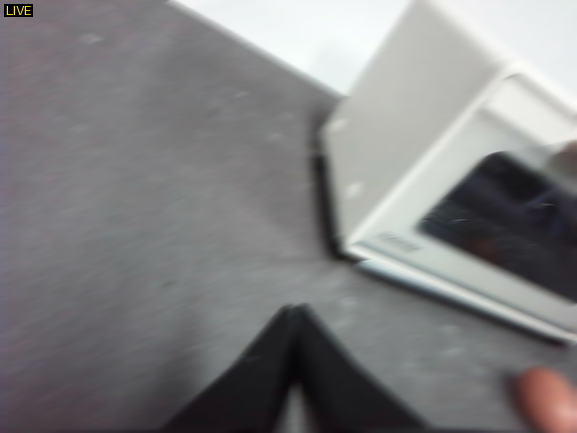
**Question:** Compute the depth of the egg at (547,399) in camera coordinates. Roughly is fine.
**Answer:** 0.35 m.

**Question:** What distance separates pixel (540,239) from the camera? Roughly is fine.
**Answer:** 0.35 m.

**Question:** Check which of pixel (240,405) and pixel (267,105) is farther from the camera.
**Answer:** Pixel (267,105).

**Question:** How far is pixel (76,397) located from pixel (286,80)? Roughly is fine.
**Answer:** 0.56 m.

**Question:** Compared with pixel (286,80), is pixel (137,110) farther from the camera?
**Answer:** No.

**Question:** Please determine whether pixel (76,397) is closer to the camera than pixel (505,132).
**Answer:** Yes.

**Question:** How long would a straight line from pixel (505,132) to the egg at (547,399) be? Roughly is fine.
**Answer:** 0.24 m.

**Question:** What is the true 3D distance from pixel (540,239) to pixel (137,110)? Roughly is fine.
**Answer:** 0.38 m.

